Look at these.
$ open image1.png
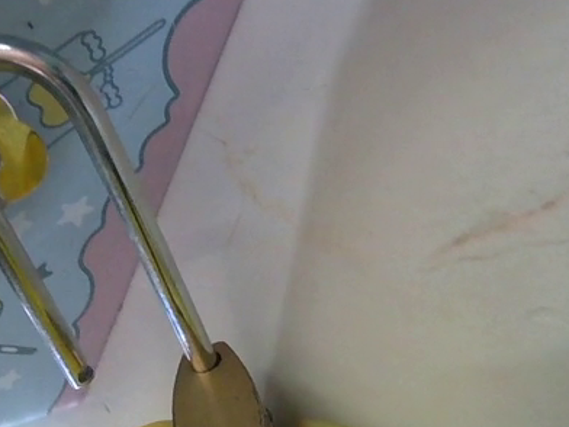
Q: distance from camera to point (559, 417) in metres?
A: About 0.069 m.
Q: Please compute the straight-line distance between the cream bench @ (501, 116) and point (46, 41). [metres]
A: About 0.058 m.
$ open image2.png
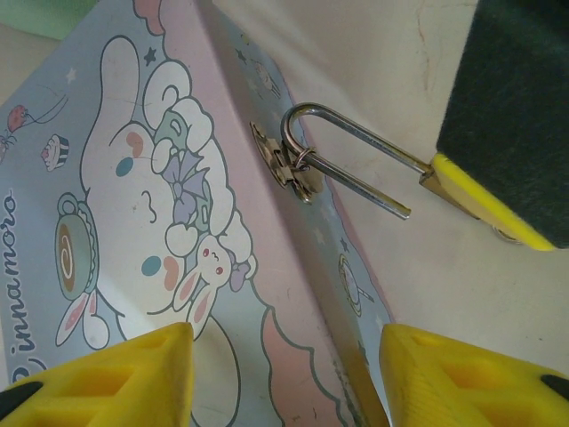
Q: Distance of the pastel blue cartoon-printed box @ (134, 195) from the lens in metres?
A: About 0.103 m.
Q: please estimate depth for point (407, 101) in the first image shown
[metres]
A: About 0.079 m.
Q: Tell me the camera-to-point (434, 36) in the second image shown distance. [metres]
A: About 0.141 m.
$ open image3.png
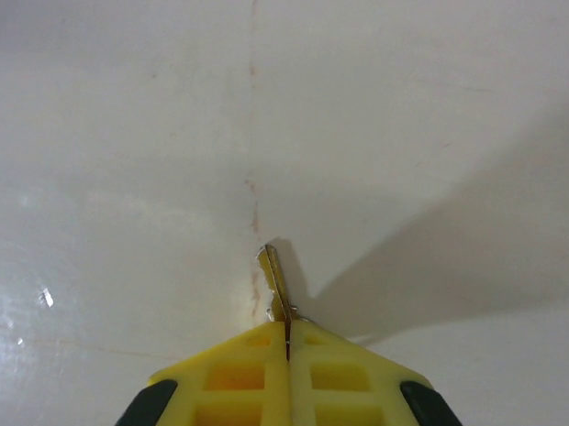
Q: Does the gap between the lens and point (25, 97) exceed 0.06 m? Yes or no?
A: Yes.
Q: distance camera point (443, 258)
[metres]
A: About 0.085 m.
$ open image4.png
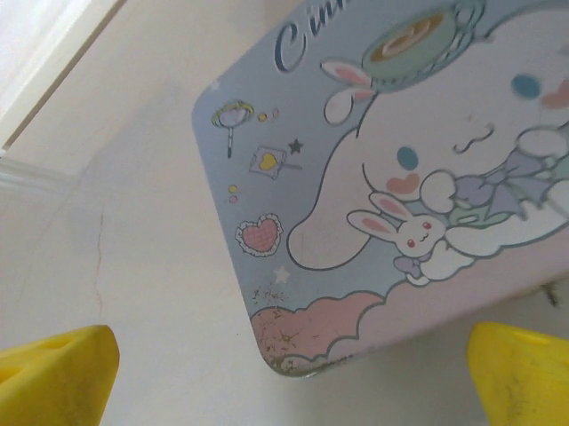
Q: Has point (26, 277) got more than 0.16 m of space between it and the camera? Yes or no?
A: Yes.
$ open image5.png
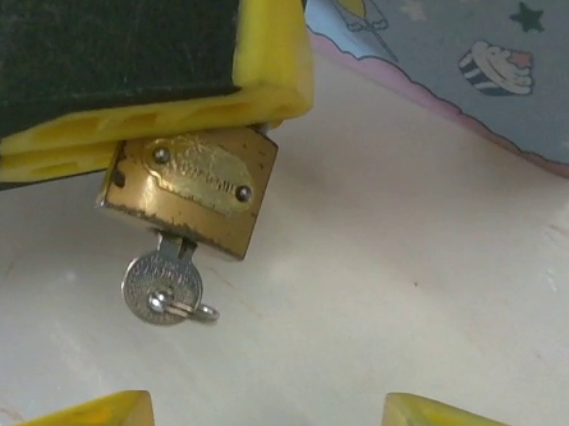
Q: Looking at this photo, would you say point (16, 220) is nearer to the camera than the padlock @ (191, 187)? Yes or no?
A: No.
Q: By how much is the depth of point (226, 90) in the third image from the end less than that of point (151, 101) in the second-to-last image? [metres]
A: 0.244 m.
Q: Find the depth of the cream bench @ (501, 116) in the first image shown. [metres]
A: About 0.072 m.
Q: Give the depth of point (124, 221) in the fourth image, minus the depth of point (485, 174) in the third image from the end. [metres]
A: 0.226 m.
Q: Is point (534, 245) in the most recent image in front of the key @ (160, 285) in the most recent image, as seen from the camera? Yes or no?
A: No.
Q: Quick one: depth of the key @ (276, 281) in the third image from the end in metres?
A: About 0.091 m.
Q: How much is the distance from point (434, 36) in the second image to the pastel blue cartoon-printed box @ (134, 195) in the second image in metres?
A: About 0.131 m.
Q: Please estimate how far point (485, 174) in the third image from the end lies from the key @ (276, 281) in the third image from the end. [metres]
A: About 0.054 m.
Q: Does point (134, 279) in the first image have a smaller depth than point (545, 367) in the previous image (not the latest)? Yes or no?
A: No.
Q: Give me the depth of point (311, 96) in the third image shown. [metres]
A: About 0.075 m.
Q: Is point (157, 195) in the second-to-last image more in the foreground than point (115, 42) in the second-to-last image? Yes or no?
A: Yes.
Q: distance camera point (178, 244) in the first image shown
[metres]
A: About 0.113 m.
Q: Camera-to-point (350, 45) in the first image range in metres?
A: About 0.084 m.
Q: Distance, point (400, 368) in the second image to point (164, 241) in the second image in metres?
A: About 0.068 m.
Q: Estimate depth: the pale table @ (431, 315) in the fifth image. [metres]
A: About 0.128 m.
